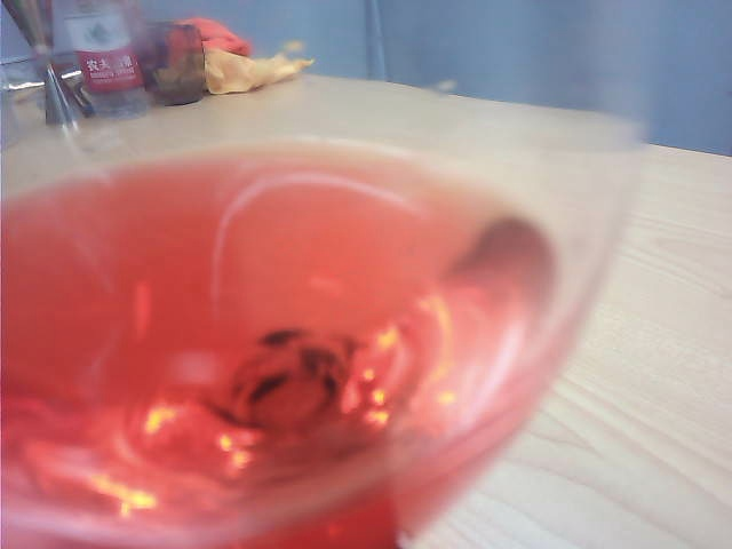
Query: Estimate the camera's range to pixel [500, 477].
Result: Estimated at 18.2 centimeters.
Query: Estimate the camera's range to pixel [647, 349].
Result: Estimated at 23.3 centimeters.
Query: Estimate the camera's range to pixel [627, 172].
Result: Estimated at 42.3 centimeters.
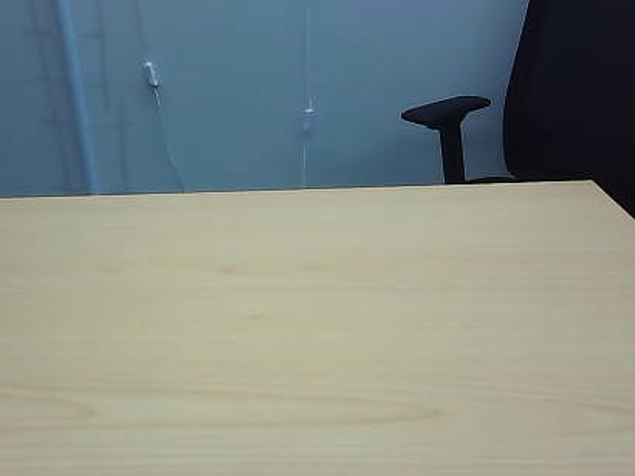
Query: Estimate the camera's range to pixel [236, 341].
Result: Estimated at 45.0 centimeters.
Query: Estimate the camera's range to the chair at [634, 68].
Result: Estimated at 142.9 centimeters.
Query: Estimate the camera's range to pixel [259, 383].
Result: Estimated at 40.8 centimeters.
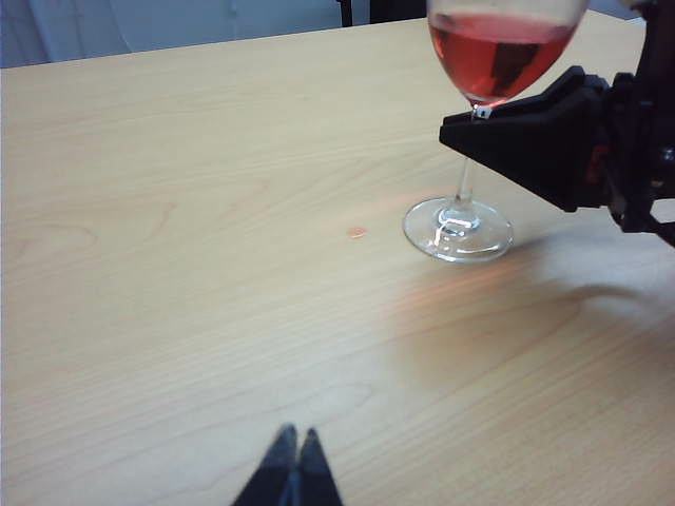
Query: Estimate the camera's range to pixel [348, 452].
Result: Estimated at 20.8 centimeters.
Query: Estimate the camera's range to the goblet at [459, 224].
Result: Estimated at 33.6 centimeters.
Query: Estimate the camera's range to pixel [76, 351].
Result: Estimated at 24.8 centimeters.
